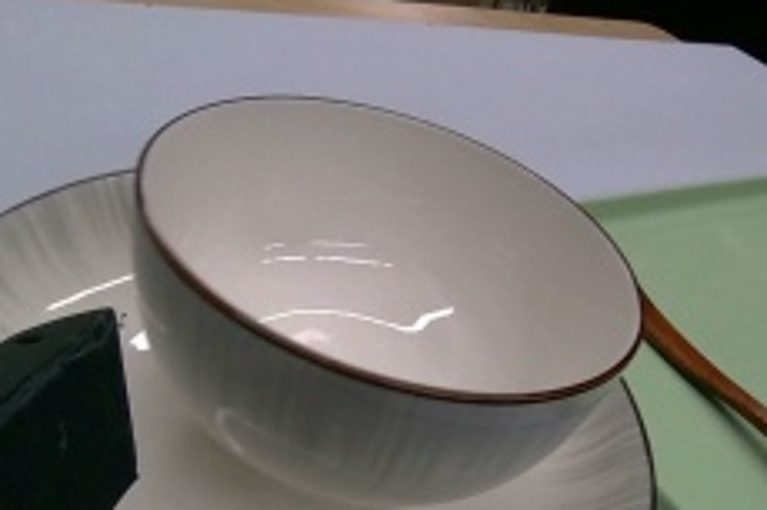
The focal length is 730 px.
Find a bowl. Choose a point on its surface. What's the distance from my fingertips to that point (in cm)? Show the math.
Where the fingertips would meet: at (478, 336), depth ≈ 11.2 cm
Bowl: at (391, 298), depth ≈ 20.9 cm
Forward = object depth - fingertip depth = 20.9 - 11.2 = 9.7 cm
Right of the fingertips ≈ -1.6 cm
Down from the fingertips ≈ -0.9 cm
Total distance = √(forward² + right² + down²) = √(9.7² + (-1.6)² + (-0.9)²) = 9.9 cm
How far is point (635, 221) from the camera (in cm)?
35.8
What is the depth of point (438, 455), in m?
0.135
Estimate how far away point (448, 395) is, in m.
0.123
